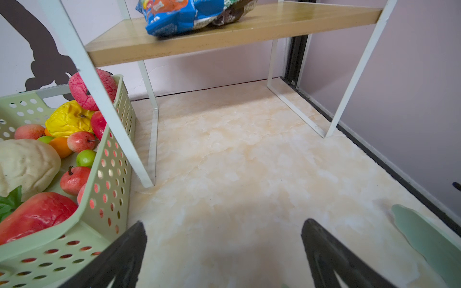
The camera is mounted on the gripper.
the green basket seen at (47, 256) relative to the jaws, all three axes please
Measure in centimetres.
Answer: 13.6 cm to the left; 4.7 cm down; 1.3 cm forward
